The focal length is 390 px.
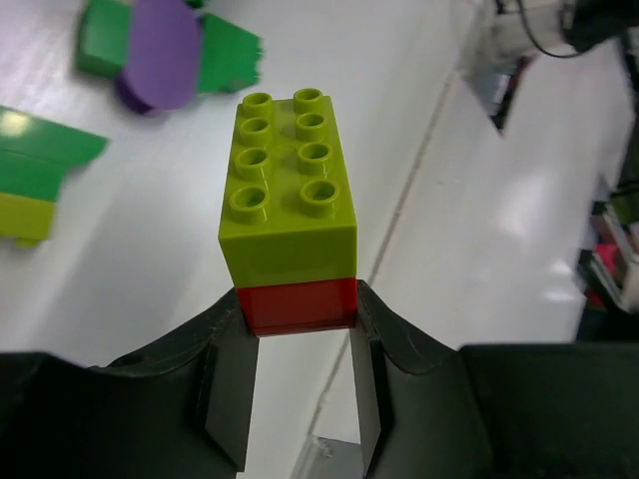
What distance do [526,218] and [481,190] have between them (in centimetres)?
14.3

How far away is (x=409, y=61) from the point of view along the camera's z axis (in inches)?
15.33

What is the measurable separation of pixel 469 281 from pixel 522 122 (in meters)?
0.246

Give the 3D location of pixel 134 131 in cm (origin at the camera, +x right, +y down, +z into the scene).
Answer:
(-11.5, -6.6, 23.7)

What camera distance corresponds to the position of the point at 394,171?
1.281 feet

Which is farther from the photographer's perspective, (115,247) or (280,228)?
(115,247)

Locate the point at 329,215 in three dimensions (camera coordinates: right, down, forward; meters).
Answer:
(0.002, -0.006, 0.091)

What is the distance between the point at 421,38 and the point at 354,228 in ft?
1.252

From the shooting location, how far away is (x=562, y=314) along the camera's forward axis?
72.0cm

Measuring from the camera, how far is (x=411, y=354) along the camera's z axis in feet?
0.254

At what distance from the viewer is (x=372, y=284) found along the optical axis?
382 millimetres

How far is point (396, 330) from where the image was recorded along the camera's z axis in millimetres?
93

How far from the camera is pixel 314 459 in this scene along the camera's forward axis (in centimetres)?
35.1

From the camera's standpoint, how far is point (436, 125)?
42.2 centimetres

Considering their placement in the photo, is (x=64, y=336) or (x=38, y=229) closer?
(x=38, y=229)

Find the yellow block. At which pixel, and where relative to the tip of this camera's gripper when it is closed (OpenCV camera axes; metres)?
(293, 185), offset (-0.001, -0.032, -0.051)

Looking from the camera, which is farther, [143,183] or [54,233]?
[143,183]

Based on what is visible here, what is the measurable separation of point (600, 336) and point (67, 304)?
108.7cm
